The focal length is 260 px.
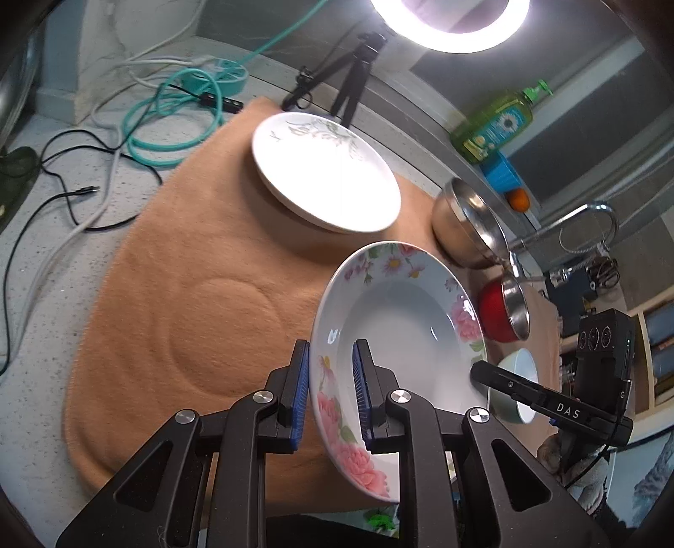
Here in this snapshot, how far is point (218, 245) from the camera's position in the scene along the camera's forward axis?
0.190 metres

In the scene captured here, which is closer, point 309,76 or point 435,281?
point 435,281

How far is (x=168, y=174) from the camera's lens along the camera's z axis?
0.718 ft

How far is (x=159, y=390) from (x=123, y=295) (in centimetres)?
6.9

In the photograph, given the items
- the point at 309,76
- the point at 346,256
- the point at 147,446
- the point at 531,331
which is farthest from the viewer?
the point at 531,331

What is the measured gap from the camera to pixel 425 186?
0.482 m

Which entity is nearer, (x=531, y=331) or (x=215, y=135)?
(x=215, y=135)

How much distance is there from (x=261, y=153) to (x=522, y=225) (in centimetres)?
69.7

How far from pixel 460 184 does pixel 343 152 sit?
18.6cm

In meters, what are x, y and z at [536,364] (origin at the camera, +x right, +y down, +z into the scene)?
(0.456, 0.188, 0.422)

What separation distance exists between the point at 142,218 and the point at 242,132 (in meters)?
0.149

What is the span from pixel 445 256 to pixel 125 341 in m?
0.376

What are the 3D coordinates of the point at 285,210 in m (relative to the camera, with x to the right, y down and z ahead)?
(-0.044, -0.065, 0.234)

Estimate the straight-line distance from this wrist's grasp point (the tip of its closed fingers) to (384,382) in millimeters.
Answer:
46

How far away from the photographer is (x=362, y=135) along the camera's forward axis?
44.1cm

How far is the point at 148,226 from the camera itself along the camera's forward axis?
16.0cm

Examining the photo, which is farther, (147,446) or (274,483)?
(274,483)

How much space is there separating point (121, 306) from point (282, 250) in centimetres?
13.9

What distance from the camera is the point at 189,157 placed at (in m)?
0.192

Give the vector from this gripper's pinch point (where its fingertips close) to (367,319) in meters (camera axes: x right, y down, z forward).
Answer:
(0.023, -0.009, 0.034)

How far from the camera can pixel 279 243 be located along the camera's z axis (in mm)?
218

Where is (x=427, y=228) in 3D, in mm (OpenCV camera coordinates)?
(136, -75, 350)

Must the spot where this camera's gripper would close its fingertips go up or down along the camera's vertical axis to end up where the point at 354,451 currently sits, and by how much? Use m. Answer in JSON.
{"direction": "down", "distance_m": 0.050}

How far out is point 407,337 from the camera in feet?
0.604

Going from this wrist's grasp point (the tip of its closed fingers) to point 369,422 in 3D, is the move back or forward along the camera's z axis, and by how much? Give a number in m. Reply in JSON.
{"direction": "back", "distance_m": 0.057}

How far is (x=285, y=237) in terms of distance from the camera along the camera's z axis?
0.733 feet

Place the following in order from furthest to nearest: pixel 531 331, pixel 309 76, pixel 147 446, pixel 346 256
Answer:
pixel 531 331, pixel 309 76, pixel 346 256, pixel 147 446
